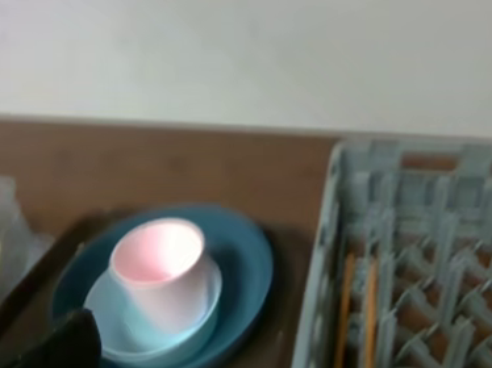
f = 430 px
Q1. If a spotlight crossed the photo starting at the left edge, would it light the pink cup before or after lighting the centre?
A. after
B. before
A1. B

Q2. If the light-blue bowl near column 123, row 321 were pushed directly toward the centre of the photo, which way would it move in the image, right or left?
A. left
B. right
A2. B

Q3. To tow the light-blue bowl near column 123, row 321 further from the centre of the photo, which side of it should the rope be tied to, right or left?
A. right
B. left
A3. B

